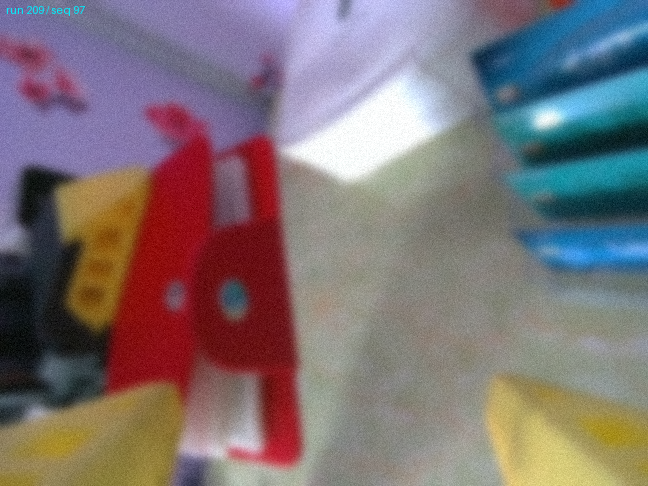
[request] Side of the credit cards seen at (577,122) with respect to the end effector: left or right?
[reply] Right
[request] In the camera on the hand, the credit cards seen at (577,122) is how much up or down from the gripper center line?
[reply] 1.9in up
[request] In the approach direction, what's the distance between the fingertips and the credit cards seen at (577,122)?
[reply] Roughly 4.6in
